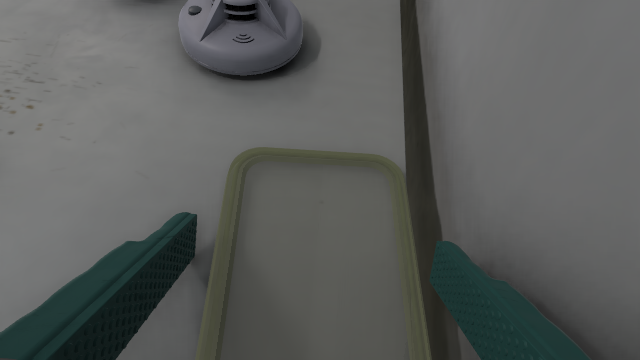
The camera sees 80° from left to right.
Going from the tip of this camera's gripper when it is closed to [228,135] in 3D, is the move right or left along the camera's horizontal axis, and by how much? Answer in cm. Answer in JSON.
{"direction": "left", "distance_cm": 6.1}

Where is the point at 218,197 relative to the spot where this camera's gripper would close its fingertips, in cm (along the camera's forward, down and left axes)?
(2.8, -2.6, 6.0)

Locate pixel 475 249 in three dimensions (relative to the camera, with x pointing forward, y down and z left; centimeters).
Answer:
(21.8, 4.0, -8.9)

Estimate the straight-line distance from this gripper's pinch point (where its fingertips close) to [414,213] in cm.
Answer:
16.5

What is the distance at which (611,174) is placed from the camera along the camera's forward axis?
12.7cm

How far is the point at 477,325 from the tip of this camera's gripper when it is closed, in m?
0.087

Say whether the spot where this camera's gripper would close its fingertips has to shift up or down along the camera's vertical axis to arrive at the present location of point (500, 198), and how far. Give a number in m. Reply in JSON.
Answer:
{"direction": "up", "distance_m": 0.027}

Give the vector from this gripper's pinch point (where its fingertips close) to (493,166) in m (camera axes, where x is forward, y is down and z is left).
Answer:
(0.003, -0.044, -0.097)

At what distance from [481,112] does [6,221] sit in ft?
0.919

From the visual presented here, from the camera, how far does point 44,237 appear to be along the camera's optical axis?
209mm

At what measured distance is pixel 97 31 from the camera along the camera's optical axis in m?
0.308

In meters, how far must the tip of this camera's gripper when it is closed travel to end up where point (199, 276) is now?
0.065

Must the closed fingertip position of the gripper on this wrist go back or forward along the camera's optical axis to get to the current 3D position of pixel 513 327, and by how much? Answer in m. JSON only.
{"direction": "back", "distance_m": 0.078}

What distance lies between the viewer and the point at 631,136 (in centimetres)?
12.1

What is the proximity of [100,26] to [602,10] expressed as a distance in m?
0.338

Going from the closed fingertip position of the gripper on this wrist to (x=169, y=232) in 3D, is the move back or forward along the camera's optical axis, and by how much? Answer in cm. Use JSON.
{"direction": "back", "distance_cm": 3.6}

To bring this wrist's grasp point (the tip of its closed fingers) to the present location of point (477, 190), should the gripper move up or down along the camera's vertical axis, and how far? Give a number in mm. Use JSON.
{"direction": "up", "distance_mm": 30}

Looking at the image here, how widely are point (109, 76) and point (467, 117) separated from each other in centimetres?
25.7

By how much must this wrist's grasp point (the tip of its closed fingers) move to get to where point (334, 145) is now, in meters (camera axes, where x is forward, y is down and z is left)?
(0.060, -0.061, -0.012)

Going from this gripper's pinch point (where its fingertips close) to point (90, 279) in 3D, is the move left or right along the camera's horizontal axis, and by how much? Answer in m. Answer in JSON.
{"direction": "left", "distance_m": 0.071}
